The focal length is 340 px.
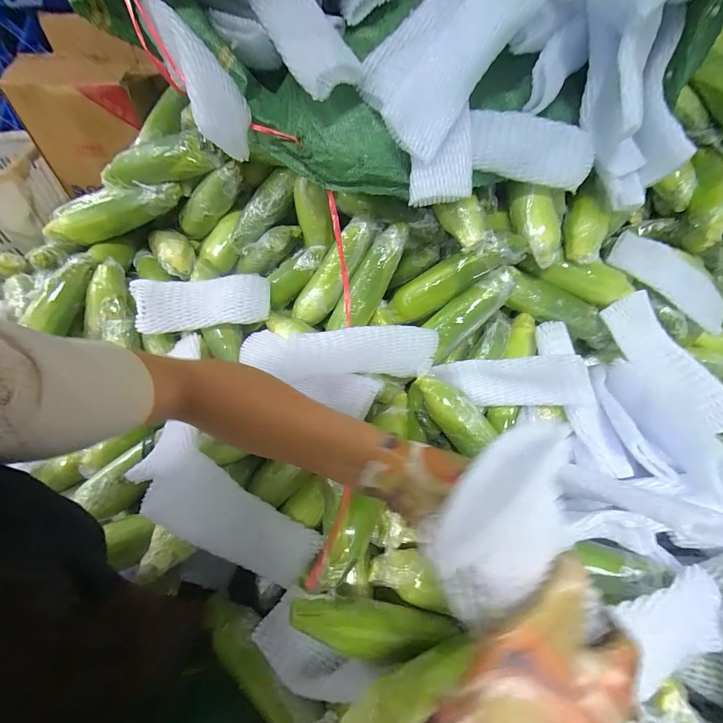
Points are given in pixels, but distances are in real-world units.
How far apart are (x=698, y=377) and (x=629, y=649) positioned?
40.1 cm

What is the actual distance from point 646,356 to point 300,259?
517mm

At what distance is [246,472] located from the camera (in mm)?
426

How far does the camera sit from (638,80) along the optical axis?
0.386 m

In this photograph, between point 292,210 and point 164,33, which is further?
point 292,210

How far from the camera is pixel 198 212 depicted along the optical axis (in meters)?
0.554

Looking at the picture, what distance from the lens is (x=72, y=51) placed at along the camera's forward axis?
73.9 centimetres

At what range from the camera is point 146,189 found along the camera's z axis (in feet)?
1.678

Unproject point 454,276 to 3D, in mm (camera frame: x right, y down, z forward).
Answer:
(134, -123, 482)

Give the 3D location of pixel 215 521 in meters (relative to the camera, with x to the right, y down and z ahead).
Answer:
(-0.153, 0.168, 0.353)

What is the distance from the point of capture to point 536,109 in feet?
1.383

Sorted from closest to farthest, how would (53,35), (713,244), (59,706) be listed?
(59,706) < (713,244) < (53,35)

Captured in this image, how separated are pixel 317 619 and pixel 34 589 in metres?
0.392

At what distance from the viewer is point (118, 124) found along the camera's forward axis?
27.82 inches

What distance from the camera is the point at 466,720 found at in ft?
0.563

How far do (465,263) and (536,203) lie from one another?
119mm

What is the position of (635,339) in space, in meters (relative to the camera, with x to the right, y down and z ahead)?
(0.391, -0.031, 0.480)

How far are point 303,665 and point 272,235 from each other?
0.558m

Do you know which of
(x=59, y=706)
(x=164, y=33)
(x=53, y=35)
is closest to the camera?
(x=164, y=33)

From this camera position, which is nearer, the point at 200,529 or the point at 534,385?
the point at 200,529

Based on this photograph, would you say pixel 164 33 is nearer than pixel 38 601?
Yes

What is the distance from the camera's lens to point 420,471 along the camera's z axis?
263mm

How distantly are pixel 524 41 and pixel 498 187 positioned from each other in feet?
0.537
